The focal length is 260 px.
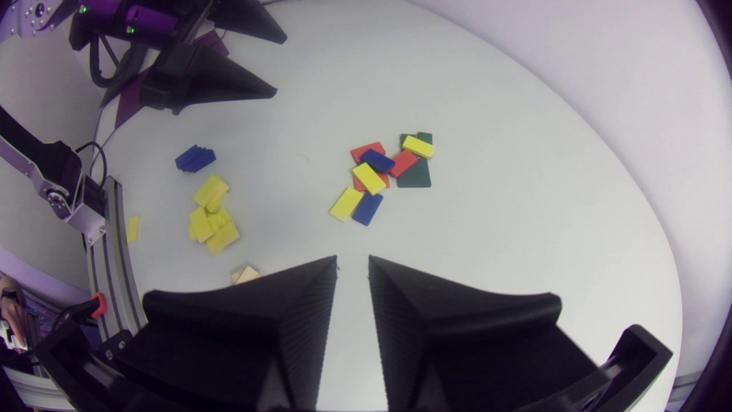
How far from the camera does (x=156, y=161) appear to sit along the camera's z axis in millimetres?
357

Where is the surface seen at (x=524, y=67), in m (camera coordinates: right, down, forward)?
(0.409, -0.304, 0.484)

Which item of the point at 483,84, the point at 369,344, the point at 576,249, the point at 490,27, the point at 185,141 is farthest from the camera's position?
the point at 490,27

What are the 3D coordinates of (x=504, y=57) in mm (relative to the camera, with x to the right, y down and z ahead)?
(361, -330, 498)

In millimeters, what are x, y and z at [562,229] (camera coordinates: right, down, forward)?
(298, 52, 288)

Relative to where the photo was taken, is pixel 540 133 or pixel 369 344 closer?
pixel 369 344

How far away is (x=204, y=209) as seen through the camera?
0.28 m

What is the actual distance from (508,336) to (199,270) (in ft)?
1.06

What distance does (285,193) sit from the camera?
1.057 ft

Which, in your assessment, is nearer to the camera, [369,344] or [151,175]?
[369,344]

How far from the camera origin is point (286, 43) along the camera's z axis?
1.689 ft

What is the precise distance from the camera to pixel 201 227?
0.27 meters

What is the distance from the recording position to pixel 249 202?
316 mm

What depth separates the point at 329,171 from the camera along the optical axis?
0.34m

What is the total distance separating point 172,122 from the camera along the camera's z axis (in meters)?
0.40

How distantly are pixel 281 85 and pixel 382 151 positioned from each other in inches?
9.25

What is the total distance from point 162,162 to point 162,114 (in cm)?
14.7

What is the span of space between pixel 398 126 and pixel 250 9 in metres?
0.26

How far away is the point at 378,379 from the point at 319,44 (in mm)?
595

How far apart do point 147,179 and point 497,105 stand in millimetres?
625

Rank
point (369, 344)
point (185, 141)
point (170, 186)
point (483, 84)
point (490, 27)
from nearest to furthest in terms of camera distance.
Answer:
point (369, 344)
point (170, 186)
point (185, 141)
point (483, 84)
point (490, 27)

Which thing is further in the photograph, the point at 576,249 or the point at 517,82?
the point at 517,82

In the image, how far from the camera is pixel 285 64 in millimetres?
466
